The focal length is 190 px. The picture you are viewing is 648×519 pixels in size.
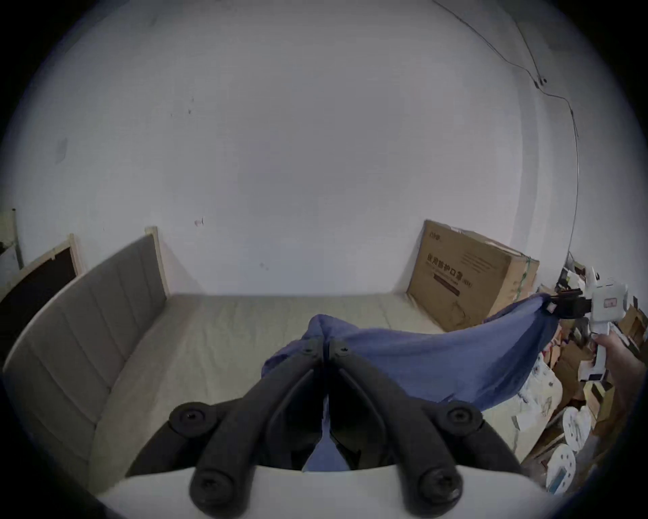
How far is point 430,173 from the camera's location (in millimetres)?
943

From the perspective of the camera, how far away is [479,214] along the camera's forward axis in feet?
3.778

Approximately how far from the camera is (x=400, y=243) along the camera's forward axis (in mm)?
1082

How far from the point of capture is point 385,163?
2.862 feet

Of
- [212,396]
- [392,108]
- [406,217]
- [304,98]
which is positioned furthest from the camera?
[406,217]

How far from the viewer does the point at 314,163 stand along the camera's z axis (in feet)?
2.650

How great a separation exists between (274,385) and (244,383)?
1.977ft

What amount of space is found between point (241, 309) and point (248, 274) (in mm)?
185

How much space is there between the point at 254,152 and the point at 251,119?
0.528 feet

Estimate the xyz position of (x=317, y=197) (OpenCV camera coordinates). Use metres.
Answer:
(-0.034, -0.296, 0.874)

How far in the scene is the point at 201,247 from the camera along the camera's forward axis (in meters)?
0.827

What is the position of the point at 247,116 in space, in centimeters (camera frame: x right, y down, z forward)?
(-33.9, -63.8, 64.8)

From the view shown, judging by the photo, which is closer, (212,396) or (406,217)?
(212,396)

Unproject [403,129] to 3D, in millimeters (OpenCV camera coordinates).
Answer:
(422, -696, 809)

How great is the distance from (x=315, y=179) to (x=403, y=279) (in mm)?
832

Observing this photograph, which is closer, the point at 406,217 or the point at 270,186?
the point at 270,186

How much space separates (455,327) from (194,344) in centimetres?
119.9

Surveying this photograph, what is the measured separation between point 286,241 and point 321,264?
0.225 m

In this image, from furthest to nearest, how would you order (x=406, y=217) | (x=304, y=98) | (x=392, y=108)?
(x=406, y=217), (x=392, y=108), (x=304, y=98)

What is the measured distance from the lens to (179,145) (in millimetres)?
613

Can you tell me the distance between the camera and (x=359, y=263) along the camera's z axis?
106.5 centimetres

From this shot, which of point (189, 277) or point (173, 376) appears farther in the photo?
point (189, 277)

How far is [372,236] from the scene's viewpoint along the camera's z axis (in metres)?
1.019
